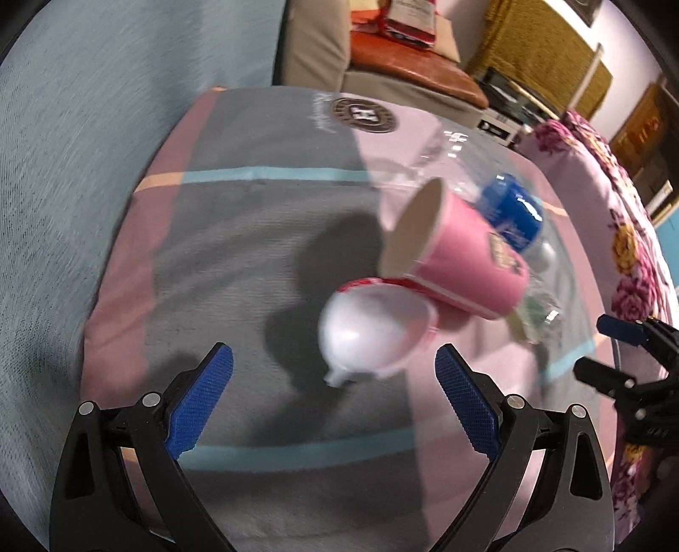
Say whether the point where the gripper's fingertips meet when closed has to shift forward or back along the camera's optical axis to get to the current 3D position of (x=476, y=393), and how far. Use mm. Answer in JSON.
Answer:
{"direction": "back", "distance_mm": 58}

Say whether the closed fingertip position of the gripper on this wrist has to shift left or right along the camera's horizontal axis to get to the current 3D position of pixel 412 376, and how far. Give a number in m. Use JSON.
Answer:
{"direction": "right", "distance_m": 0.049}

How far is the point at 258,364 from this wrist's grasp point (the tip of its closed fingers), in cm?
4.3

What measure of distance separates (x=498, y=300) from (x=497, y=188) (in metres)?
0.090

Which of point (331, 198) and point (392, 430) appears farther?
point (331, 198)

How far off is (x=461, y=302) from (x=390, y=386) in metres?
0.066

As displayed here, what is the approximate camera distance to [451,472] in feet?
0.395

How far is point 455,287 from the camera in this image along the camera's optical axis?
0.133m

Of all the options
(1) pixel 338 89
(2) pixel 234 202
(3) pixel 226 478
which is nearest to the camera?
(3) pixel 226 478

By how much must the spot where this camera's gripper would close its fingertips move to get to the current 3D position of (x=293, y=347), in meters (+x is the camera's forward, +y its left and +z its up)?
(0.011, 0.022, -0.005)

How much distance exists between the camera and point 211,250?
0.507 feet

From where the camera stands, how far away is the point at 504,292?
0.443ft

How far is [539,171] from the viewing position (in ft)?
1.121

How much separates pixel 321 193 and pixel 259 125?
11.2 centimetres

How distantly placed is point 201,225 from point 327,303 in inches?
3.97

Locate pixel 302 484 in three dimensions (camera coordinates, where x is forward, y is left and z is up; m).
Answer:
(0.107, 0.016, -0.112)

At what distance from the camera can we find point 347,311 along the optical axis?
0.133 metres

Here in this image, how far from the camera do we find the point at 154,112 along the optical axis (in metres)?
0.212

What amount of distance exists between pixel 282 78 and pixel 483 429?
107.0cm

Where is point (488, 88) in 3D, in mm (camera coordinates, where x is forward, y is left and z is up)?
(1163, -1034, 1253)

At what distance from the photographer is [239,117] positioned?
0.732 feet

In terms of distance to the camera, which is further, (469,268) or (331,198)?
(331,198)

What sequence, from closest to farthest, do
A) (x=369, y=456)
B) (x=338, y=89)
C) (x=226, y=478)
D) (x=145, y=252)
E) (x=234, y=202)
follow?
(x=226, y=478), (x=369, y=456), (x=145, y=252), (x=234, y=202), (x=338, y=89)

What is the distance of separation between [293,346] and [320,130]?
0.207 metres

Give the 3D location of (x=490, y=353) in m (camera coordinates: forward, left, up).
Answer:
(0.164, -0.118, -0.057)

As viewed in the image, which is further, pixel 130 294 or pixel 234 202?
pixel 234 202

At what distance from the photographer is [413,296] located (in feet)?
0.473
